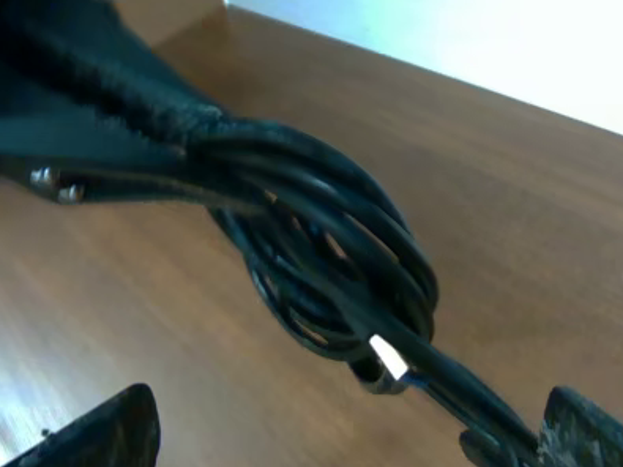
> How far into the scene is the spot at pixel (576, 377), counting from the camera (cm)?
42.8
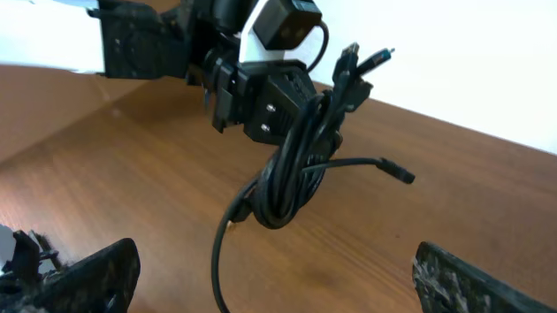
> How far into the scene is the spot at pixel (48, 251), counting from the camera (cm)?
54.3
